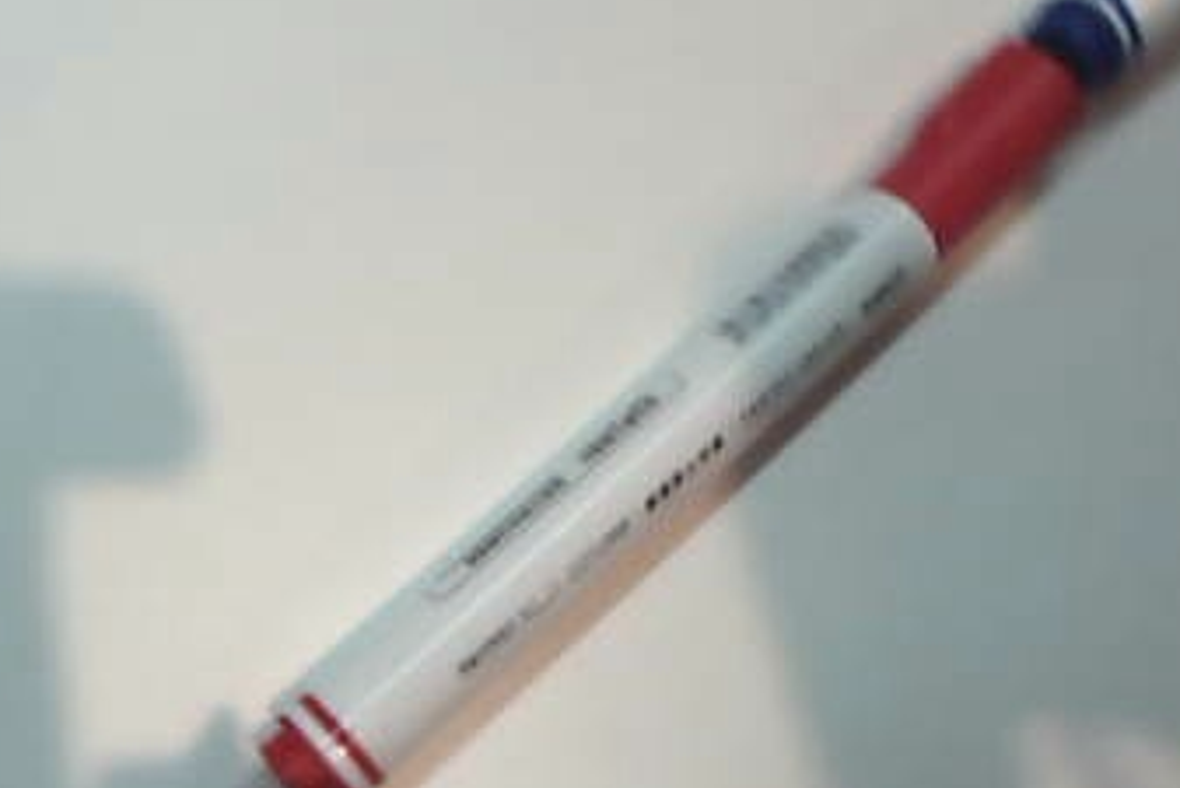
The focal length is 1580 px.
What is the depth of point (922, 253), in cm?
21.8
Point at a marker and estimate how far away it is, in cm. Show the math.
Location: (856, 267)
Edges: (866, 182), (941, 265)
Apparent size = sqrt((941 - 866)^2 + (265 - 182)^2) = 112 px
Actual size ≈ 1.5 cm
Depth = focal length * actual size / apparent size = 1580 * 1.5 / 112 = 21.2 cm
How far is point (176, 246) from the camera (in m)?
0.211
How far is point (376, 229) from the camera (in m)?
0.216
